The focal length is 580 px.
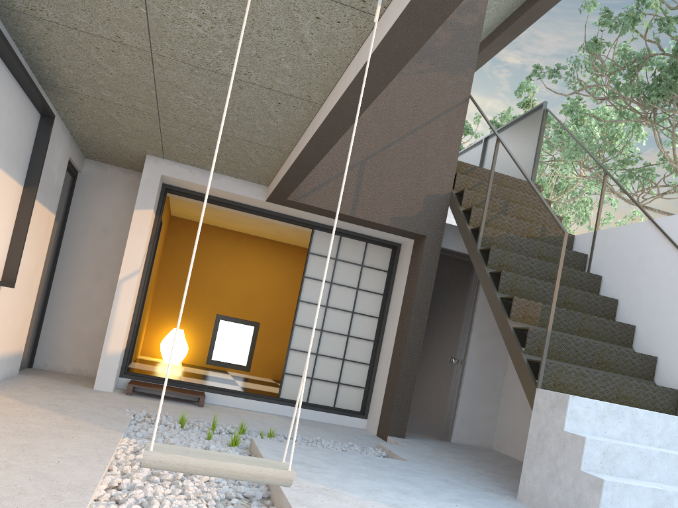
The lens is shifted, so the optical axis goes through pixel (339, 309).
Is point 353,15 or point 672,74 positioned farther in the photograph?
point 672,74

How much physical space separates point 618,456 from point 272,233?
19.4ft

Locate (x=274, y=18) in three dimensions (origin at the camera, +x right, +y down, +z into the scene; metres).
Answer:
(-0.29, -1.31, 2.62)

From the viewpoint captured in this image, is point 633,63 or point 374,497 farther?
point 633,63

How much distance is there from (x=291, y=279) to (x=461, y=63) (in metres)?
4.14

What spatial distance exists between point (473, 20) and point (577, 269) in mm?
2789

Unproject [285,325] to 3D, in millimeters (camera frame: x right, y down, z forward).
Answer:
(-818, 241, 8865)

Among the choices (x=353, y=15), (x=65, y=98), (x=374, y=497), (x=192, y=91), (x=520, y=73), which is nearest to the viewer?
(x=353, y=15)

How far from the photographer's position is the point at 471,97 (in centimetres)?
584

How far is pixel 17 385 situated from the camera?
4649 mm

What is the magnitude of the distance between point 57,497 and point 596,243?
4.77m

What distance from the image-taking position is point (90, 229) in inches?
236

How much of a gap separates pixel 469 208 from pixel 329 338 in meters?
2.00

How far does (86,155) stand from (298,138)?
2840 mm

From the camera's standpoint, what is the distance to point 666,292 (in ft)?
14.5

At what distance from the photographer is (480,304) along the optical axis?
20.4 ft

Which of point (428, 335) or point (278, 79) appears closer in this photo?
point (278, 79)

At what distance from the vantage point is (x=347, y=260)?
6333 millimetres

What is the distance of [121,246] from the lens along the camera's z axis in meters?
6.06

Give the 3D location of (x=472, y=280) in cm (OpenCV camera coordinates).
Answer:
(144, -31, 632)

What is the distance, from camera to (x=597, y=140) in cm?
801

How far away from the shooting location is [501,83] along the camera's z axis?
61.1ft

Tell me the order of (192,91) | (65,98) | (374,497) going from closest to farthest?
(374,497)
(192,91)
(65,98)
